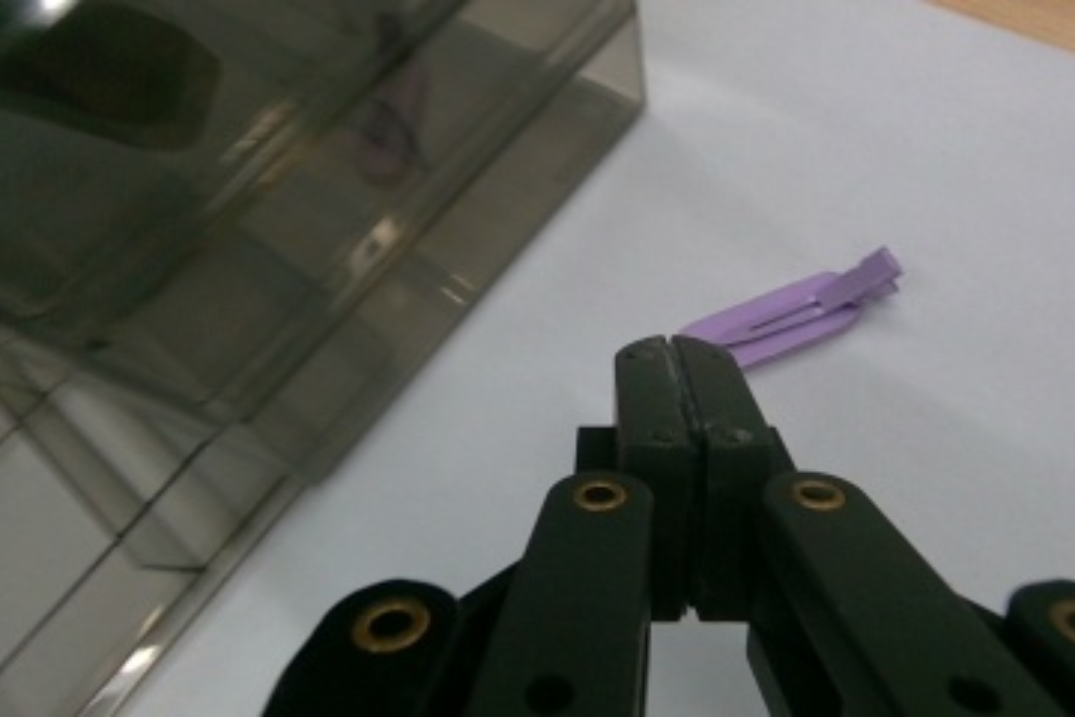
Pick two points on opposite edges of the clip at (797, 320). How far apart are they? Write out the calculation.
Real size ≈ 1.5 cm
Edge pixels: (785, 288), (807, 344)
Size in pixels = √((807 − 785)² + (344 − 288)²) = 60 px
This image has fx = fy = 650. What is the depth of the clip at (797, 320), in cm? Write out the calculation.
Depth = focal length × real size ÷ size in pixels = 650 × 1.5 ÷ 60 = 16.2 cm
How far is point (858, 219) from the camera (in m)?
0.163
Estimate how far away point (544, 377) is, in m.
0.157
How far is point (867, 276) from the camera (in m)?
0.146
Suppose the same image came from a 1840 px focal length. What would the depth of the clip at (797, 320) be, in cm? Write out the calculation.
Depth = focal length × real size ÷ size in pixels = 1840 × 1.5 ÷ 60 = 46.0 cm
